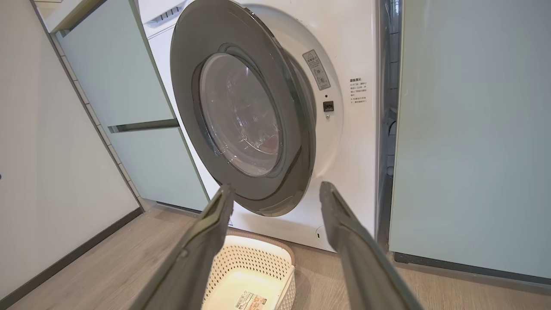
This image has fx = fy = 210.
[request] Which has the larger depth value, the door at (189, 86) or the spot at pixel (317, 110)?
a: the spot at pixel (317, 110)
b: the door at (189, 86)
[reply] b
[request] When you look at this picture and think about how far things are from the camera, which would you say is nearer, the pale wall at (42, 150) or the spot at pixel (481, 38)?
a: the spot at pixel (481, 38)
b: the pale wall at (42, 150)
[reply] a
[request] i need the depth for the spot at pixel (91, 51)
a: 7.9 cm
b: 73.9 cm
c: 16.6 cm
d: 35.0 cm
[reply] b
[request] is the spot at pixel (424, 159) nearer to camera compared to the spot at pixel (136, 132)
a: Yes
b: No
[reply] a
